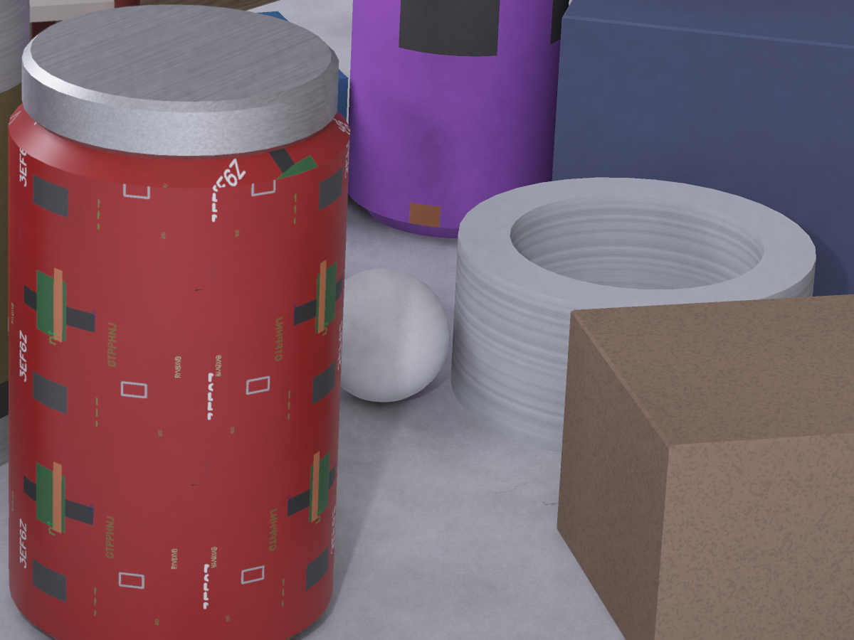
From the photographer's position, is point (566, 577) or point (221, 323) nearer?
point (221, 323)

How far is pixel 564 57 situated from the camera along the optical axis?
1.13 meters

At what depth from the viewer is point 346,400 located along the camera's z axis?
3.544ft

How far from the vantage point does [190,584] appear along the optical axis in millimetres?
906

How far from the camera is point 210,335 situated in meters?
0.88

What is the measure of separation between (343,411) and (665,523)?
18.7cm

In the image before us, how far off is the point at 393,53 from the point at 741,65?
124 mm

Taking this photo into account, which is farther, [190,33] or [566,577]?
[566,577]

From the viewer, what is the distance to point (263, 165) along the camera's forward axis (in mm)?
872

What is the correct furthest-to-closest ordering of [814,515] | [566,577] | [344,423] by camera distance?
[344,423] → [566,577] → [814,515]

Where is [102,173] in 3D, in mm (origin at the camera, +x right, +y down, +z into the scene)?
(-78, -35, 867)

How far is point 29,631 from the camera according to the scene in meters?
0.94

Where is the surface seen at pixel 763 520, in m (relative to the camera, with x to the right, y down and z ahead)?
(0.085, 0.051, 0.914)

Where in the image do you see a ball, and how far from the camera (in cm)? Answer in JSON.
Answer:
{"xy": [391, 335], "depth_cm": 105.6}

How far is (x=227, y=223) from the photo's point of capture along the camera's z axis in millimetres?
870

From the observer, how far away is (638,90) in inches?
44.59

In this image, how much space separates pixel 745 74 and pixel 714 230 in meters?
0.05
